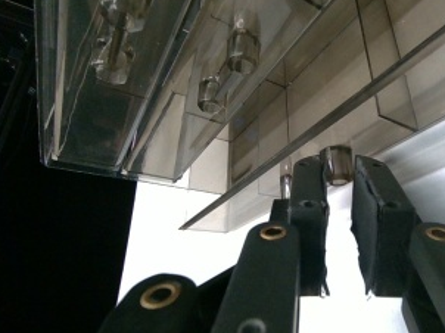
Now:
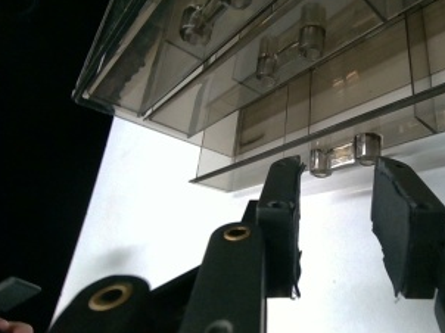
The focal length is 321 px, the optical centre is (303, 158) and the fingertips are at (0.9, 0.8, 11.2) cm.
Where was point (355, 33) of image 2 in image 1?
[296, 31]
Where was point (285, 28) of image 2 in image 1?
[219, 47]
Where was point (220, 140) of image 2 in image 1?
[209, 179]
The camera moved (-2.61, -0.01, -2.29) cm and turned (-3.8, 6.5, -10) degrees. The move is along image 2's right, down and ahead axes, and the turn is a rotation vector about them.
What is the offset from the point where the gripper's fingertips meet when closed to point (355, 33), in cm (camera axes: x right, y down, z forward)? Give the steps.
Match in image 1: (296, 31)
Lens distortion: small
Corrected for the turn = (296, 31) rotated by (3.8, -6.5, 10) degrees = (284, 3)
Parallax in x = 284 − 355 = -71 px
Pixels from centre = 284 − 303 = -19 px
Depth = (focal length × move right − pixels from centre × move ahead) / parallax = (321 × (-2.61) − (-19) × (-2.29)) / (-71) = (-837.81 − 43.51) / (-71) = -881.32 / (-71) = 12.4 cm
Right of the camera = (x − centre x) × depth / focal length = (355 − 303) × 12.4 / 321 = 2.0 cm
Down from the camera = (y − centre y) × depth / focal length = (33 − 158) × 12.4 / 321 = -4.8 cm
Offset = (right, down, depth) − fingertips = (2.0, -4.8, 12.4) − (0.9, 0.8, 11.2) = (1.1, -5.6, 1.2) cm
Between the fingers? no
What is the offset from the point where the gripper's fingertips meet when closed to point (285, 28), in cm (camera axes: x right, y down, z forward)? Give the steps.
Match in image 1: (219, 47)
Lens distortion: small
Corrected for the turn = (219, 47) rotated by (3.8, -6.5, 10) degrees = (200, 1)
Parallax in x = 200 − 285 = -85 px
Pixels from centre = 200 − 303 = -103 px
Depth = (focal length × move right − pixels from centre × move ahead) / parallax = (321 × (-2.61) − (-103) × (-2.29)) / (-85) = (-837.81 − 235.87) / (-85) = -1073.68 / (-85) = 12.6 cm
Right of the camera = (x − centre x) × depth / focal length = (285 − 303) × 12.6 / 321 = -0.7 cm
Down from the camera = (y − centre y) × depth / focal length = (28 − 158) × 12.6 / 321 = -5.1 cm
Offset = (right, down, depth) − fingertips = (-0.7, -5.1, 12.6) − (0.9, 0.8, 11.2) = (-1.6, -5.9, 1.4) cm
Between the fingers? no
